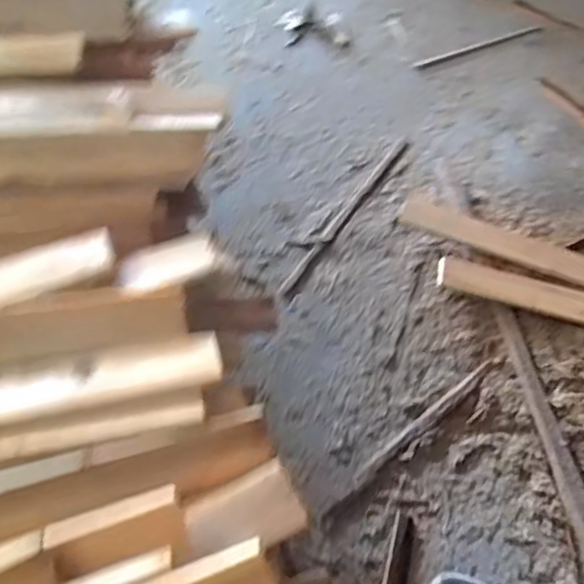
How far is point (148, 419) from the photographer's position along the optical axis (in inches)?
25.01

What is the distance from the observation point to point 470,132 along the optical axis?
145.9 cm

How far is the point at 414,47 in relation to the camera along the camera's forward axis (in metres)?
1.62

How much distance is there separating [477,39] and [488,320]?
0.88 m

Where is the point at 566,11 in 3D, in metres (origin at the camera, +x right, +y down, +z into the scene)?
(0.713, -0.730, 1.640)

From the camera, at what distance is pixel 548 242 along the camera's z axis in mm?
1334

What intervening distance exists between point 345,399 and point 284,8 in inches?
40.27

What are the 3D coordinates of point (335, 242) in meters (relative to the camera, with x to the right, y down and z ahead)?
(0.090, -0.104, 1.309)

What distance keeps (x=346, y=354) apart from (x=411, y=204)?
0.35 meters

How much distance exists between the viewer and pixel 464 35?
1.69 m

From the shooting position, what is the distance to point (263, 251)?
1.29 metres

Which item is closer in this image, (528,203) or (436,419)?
(436,419)

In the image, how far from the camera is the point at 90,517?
0.57 meters

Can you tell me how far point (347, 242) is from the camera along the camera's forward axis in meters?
1.31

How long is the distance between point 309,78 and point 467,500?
3.262ft

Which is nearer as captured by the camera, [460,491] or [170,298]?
[170,298]

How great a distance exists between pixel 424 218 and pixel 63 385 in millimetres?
874

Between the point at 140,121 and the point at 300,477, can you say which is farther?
the point at 300,477

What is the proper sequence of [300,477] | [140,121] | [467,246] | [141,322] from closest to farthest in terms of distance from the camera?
[141,322], [140,121], [300,477], [467,246]

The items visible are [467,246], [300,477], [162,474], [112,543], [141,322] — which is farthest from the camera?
[467,246]

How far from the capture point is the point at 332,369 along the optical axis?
1.19 metres

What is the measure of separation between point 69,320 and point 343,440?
619 mm

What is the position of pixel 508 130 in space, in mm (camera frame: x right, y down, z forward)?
(503, -378, 1467)
